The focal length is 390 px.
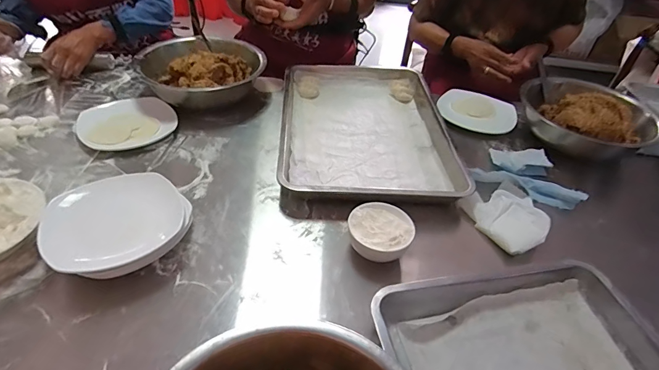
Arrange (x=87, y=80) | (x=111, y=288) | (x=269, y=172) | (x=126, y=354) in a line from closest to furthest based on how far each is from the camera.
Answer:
(x=126, y=354), (x=111, y=288), (x=269, y=172), (x=87, y=80)

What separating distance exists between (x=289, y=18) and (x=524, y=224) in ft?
2.071

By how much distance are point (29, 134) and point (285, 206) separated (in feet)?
1.673

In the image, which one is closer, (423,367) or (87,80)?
(423,367)

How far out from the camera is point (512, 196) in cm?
68.0

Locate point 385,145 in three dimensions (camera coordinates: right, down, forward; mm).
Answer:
(112, -80, 796)

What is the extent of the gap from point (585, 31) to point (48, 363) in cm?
209.3

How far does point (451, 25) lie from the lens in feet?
3.402

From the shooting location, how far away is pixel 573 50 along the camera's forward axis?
5.971ft

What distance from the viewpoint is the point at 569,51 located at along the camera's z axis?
184.0 cm

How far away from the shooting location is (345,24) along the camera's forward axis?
1021mm

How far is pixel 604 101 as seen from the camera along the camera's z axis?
75.7 cm

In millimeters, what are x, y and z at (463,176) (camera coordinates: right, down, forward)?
(227, -14, 670)

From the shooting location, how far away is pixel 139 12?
96.7cm

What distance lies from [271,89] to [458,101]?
43.5cm

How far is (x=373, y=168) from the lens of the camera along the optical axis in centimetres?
74.2

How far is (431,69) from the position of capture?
3.717 feet

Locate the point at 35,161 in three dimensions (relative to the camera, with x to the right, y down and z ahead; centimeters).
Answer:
(-51.8, -4.1, 69.6)

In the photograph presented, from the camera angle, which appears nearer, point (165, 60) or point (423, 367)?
point (423, 367)

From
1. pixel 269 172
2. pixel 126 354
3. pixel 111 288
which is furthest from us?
pixel 269 172

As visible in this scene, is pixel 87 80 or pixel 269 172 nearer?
pixel 269 172

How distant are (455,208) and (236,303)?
40.1 cm

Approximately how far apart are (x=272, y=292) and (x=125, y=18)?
796mm
